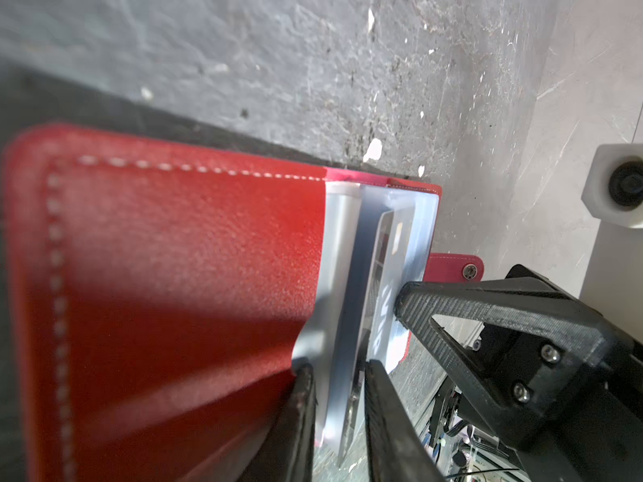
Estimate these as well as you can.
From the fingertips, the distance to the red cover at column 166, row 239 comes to 0.07 meters.
